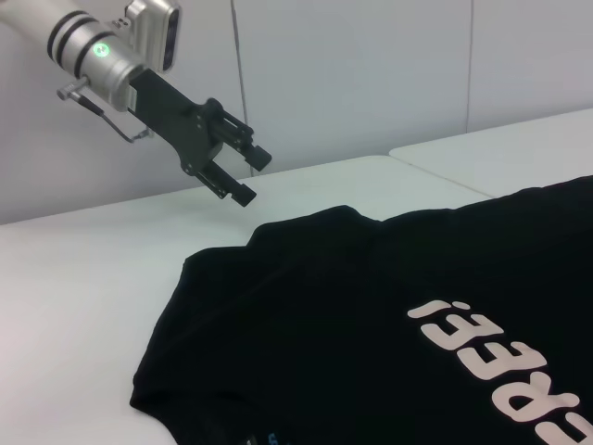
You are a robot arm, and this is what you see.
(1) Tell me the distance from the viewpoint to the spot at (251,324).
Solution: 443 millimeters
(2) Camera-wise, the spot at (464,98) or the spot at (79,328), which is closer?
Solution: The spot at (79,328)
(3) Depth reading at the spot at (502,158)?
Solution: 808 millimeters
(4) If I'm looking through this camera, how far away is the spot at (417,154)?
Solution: 870 millimeters
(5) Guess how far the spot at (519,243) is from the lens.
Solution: 543 millimeters
